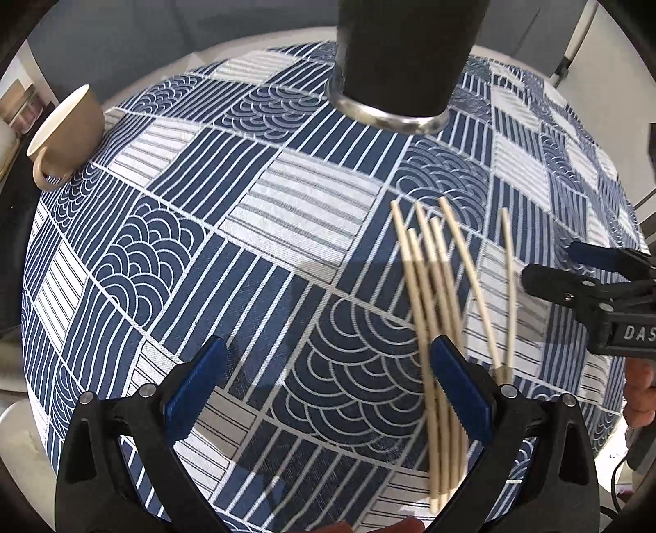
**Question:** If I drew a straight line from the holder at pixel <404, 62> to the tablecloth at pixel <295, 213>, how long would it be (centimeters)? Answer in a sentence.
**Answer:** The distance separating the holder at pixel <404, 62> and the tablecloth at pixel <295, 213> is roughly 12.7 cm.

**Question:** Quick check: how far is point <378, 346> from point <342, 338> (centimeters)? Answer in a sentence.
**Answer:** The direct distance between point <378, 346> and point <342, 338> works out to 1.9 cm.

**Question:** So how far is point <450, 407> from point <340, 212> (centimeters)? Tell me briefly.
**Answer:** Going straight from point <450, 407> to point <340, 212> covers 12.7 cm.

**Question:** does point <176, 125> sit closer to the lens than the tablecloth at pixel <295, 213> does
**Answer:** no

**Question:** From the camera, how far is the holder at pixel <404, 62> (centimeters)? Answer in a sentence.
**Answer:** In camera coordinates, the holder at pixel <404, 62> has a depth of 12.0 cm.

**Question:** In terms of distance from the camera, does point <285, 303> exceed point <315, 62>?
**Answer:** no

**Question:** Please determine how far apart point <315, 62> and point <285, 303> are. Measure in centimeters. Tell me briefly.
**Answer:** Straight-line distance, point <315, 62> to point <285, 303>: 25.8 cm.

